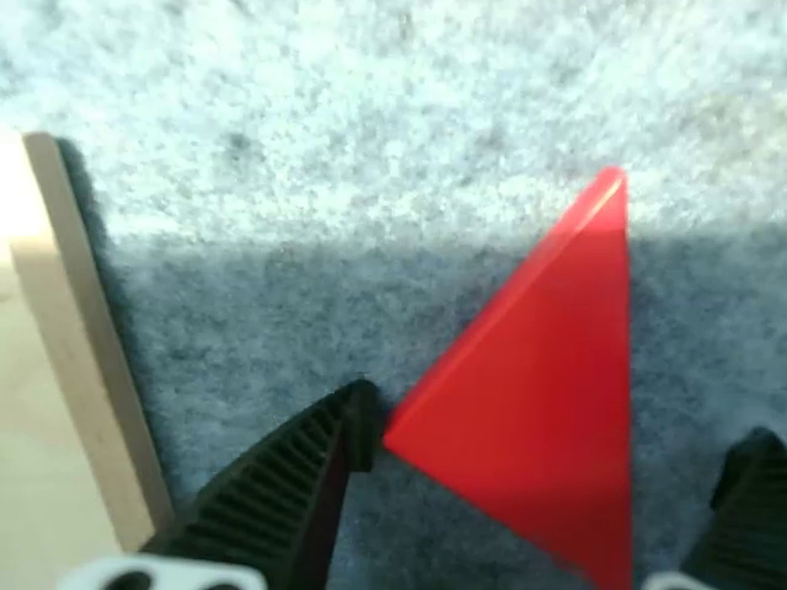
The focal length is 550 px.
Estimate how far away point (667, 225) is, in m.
0.102
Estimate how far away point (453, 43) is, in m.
0.094
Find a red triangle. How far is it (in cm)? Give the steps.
Pixel: (514, 420)
Edges: (421, 381), (628, 379)
Span in pixels = sqrt((628 - 421)**2 + (381 - 379)**2) = 207 px
True span ~ 3.9 cm
Distance = focal length * true span / span in pixels = 550 * 3.9 / 207 = 10.4 cm
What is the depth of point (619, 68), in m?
0.094
